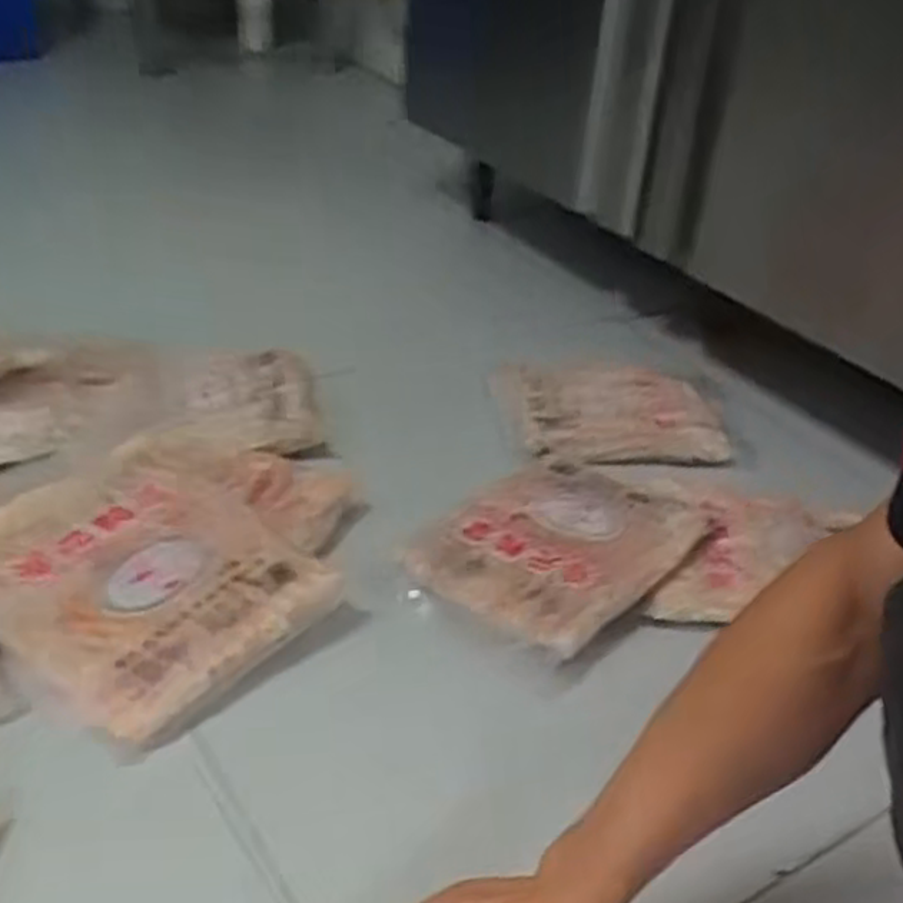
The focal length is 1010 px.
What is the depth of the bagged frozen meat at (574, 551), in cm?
94.4
